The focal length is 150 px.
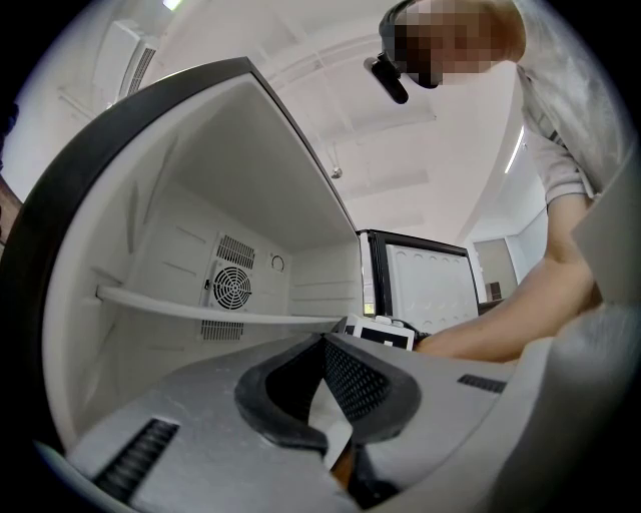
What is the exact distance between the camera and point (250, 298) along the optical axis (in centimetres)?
30.0

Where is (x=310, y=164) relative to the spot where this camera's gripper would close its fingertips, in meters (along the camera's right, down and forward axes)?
(-0.020, -0.175, 0.074)

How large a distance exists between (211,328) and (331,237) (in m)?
0.310

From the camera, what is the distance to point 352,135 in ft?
6.605

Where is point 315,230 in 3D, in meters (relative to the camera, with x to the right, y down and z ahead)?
(-0.010, -0.056, 0.334)

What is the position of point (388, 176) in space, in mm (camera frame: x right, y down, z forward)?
(1324, -1553, 2625)

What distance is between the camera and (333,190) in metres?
0.239

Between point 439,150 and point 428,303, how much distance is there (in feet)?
10.323

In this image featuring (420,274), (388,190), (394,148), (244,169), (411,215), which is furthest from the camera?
(411,215)

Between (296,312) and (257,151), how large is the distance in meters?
0.352

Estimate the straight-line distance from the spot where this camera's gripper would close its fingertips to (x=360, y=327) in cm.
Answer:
5.2

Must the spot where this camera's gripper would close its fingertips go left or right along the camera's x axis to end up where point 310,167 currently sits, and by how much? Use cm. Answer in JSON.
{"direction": "left", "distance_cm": 2.1}

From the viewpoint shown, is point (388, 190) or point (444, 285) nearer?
point (444, 285)

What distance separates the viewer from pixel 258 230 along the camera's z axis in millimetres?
330

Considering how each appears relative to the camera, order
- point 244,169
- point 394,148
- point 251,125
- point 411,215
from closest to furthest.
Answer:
point 251,125 → point 244,169 → point 394,148 → point 411,215

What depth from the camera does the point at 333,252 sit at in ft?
1.260

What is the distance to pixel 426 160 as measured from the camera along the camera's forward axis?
7.141ft

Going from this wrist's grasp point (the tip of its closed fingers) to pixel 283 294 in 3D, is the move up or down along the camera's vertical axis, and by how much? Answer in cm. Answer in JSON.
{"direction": "down", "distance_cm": 4.9}

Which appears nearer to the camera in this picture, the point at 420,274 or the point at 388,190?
the point at 420,274

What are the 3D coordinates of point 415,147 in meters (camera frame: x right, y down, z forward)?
(1.628, -1.866, 2.026)

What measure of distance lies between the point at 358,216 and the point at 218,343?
369.9 centimetres

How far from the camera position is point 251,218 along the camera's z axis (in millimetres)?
293

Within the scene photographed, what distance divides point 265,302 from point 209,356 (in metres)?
0.165

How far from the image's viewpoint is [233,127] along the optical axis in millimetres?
126

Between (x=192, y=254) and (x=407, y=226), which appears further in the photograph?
(x=407, y=226)

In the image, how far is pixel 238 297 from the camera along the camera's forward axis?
265 millimetres

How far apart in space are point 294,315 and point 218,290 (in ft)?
0.672
